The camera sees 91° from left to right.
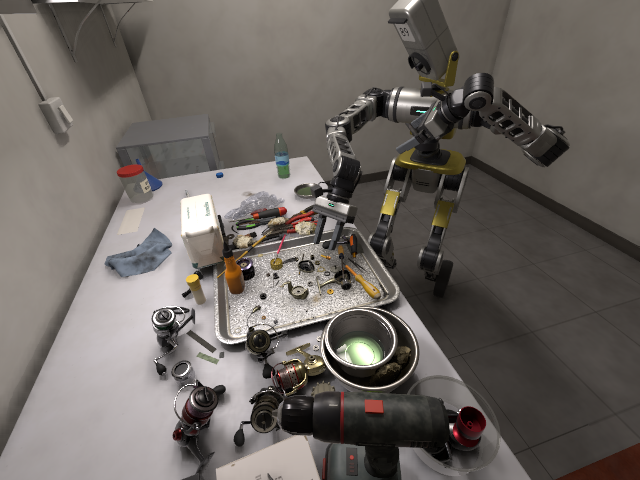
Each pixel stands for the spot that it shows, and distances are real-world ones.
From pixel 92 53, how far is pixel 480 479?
1915 mm

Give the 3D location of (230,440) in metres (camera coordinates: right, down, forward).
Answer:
(-0.153, 0.342, 0.536)

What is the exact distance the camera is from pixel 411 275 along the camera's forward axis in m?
1.893

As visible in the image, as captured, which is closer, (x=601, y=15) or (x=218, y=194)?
(x=218, y=194)

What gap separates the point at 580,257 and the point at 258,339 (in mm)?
2207

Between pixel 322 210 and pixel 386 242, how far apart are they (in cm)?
65.7

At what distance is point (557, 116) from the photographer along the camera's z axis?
7.225 ft

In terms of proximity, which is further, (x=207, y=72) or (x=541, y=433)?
(x=207, y=72)

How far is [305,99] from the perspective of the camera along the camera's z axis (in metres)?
2.349

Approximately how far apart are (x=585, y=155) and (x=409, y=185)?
146.7 centimetres

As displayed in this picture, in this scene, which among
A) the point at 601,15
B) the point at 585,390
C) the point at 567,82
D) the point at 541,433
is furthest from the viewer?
the point at 567,82

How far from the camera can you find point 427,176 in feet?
4.558

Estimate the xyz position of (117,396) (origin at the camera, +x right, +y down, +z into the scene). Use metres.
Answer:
(-0.392, 0.303, 0.608)

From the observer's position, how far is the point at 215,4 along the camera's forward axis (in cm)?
189.4

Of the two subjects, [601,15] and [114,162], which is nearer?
[114,162]

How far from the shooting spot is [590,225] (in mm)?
2126

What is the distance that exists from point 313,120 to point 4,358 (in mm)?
2252

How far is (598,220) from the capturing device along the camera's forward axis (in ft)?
6.830

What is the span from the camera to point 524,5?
7.441 feet

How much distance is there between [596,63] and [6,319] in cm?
291.5

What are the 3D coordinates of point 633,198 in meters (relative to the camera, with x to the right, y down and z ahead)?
(1.864, -0.247, 1.868)

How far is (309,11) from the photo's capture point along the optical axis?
204.6cm

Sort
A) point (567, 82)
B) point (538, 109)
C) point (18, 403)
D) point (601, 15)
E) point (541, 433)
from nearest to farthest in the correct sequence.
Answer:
1. point (18, 403)
2. point (541, 433)
3. point (601, 15)
4. point (567, 82)
5. point (538, 109)
